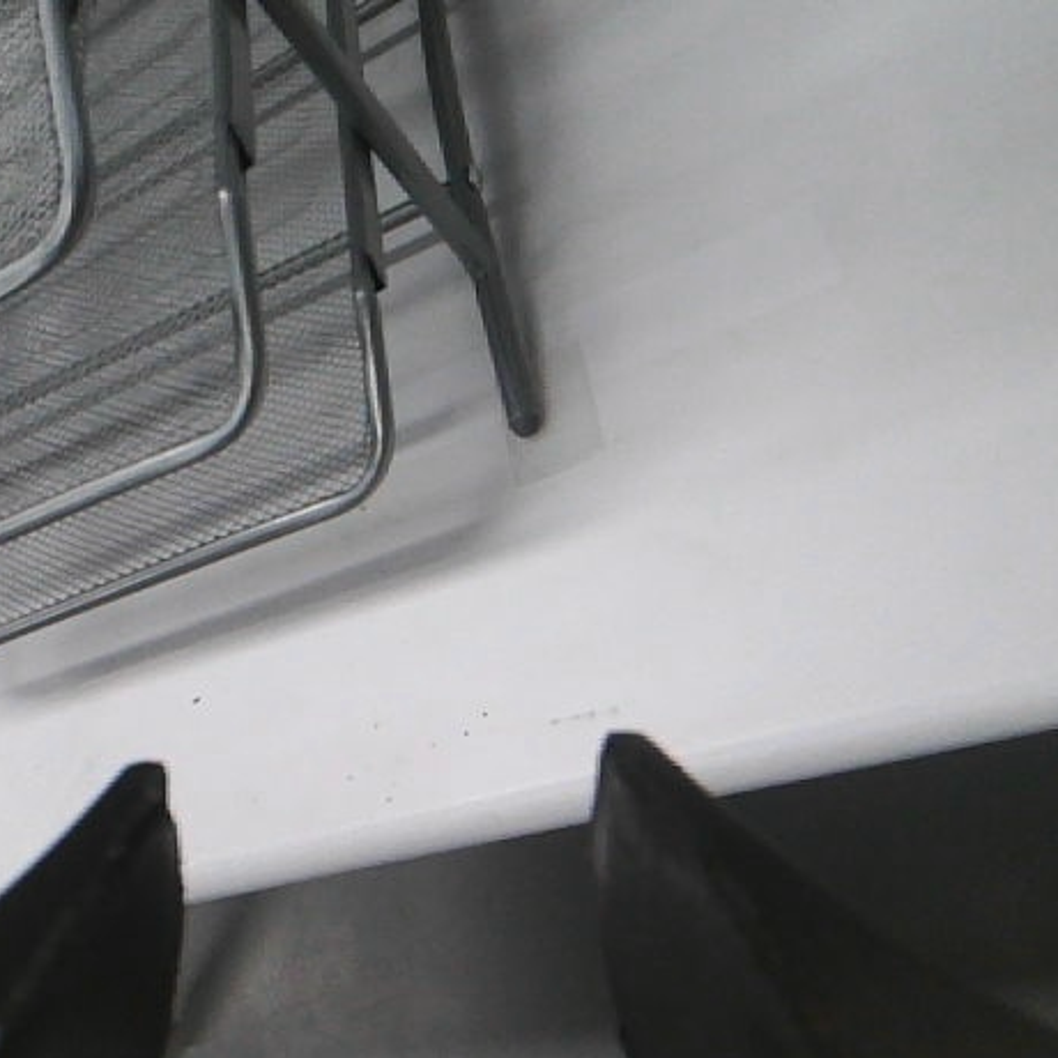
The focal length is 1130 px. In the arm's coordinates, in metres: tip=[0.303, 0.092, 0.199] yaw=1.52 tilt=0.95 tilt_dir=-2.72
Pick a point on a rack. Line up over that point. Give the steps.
Rack: pixel (134, 415)
Spot straight below the gripper: (848, 963)
Gap right in the image ≈ -0.229 m
Gap up in the image ≈ 0.217 m
Image right, in the arm's axes = (cos(yaw), sin(yaw)) = (cos(1.52), sin(1.52)) = (0.051, 0.999)
Image up, in the arm's axes = (-sin(yaw), cos(yaw)) = (-0.999, 0.051)
Move = gap right × image right + gap up × image up = -0.229 × (0.051, 0.999) + 0.217 × (-0.999, 0.051) = (-0.228, -0.218) m
Goal = tip + move = (0.303, 0.092) + (-0.228, -0.218) = (0.075, -0.126) m
Length of the move = √((-0.228)² + (-0.218)²) = 0.315 m
Lined up before moving (within 0.02 m)? 0.315 ≥ 0.02, so no
